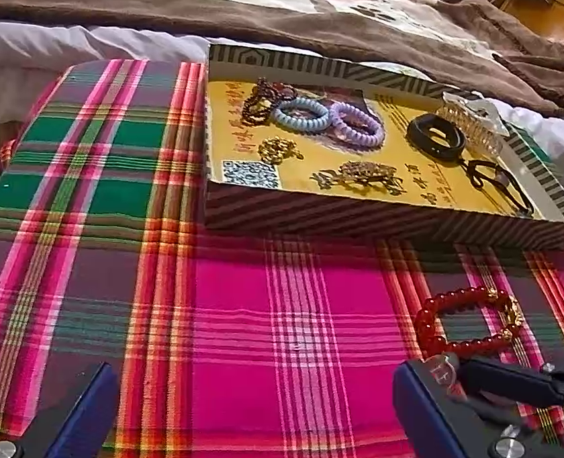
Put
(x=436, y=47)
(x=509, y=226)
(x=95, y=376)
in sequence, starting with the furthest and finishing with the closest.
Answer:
(x=436, y=47) > (x=509, y=226) > (x=95, y=376)

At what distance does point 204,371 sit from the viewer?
175 millimetres

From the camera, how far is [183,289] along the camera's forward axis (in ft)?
0.671

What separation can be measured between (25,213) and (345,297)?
0.646 feet

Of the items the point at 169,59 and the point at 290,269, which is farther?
the point at 169,59

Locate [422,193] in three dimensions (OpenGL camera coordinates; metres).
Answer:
(0.111, 0.028, -0.312)

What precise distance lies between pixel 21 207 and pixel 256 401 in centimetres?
18.2

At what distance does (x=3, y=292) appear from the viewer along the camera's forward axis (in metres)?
0.175

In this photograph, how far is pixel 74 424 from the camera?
0.080 m

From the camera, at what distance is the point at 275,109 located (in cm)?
34.1

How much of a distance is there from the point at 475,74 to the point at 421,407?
998mm

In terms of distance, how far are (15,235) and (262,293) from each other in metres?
0.147

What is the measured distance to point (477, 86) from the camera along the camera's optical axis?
0.786 meters

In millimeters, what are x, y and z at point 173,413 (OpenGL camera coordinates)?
(-45, -77, -157)

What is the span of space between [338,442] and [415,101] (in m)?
0.393

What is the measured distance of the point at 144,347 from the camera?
0.577 ft

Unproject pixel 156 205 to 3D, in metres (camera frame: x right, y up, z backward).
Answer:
(-0.076, 0.015, -0.245)

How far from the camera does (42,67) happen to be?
51.3cm

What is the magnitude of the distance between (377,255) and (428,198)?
0.086 m

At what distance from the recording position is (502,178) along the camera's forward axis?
1.141 feet

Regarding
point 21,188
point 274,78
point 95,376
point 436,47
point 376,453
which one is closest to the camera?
point 95,376

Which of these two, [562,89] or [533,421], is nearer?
[533,421]

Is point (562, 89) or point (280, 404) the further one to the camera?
point (562, 89)
